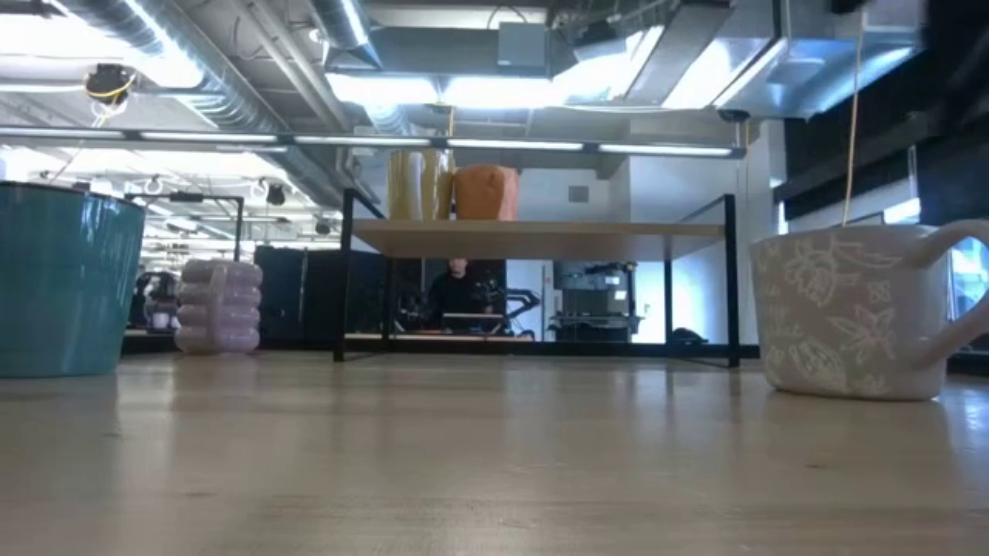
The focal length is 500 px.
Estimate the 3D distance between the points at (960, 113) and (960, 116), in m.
0.002
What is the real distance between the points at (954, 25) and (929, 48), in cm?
1.2
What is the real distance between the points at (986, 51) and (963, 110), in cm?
3.6
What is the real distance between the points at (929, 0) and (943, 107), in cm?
5.8
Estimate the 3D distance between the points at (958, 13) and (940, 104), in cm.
5.1
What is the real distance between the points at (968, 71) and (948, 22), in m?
0.05
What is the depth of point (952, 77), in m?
0.24
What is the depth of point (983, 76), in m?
0.26
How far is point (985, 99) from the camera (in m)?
0.26
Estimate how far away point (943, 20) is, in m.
0.24
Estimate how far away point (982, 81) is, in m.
0.26
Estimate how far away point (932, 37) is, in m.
0.24
